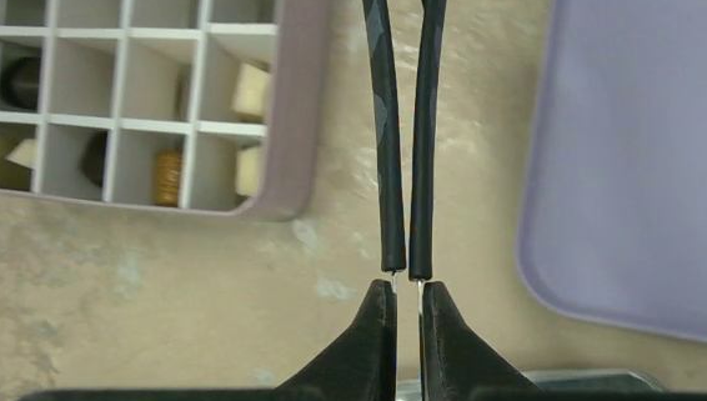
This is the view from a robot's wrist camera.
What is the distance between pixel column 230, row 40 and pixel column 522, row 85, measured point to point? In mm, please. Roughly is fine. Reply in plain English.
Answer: Straight line: 151 mm.
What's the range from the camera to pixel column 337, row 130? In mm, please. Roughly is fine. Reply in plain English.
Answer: Roughly 314 mm from the viewpoint.
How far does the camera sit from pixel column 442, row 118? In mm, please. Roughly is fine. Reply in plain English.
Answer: It's roughly 294 mm from the lens.
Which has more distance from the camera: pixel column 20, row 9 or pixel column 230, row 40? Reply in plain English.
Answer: Pixel column 20, row 9.
